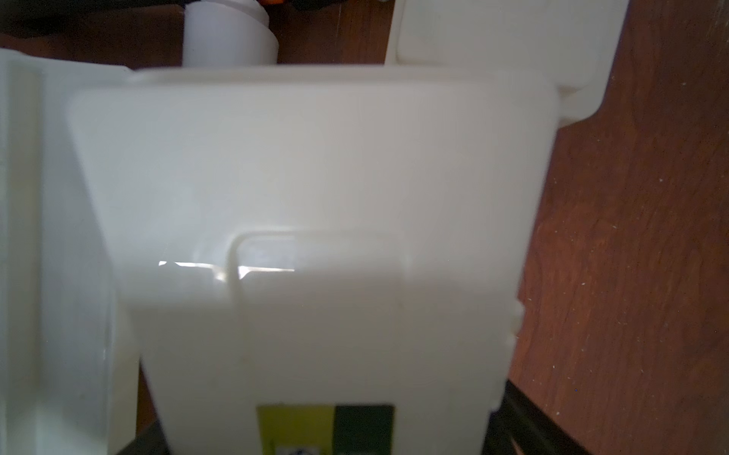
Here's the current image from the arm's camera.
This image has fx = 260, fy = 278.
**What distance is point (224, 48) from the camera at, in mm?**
141

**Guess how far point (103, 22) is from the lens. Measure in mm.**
194

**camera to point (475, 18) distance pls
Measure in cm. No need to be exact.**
10

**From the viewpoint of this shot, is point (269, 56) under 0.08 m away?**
no

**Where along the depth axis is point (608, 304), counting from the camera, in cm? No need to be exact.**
19

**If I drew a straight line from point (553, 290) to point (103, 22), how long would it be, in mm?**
389

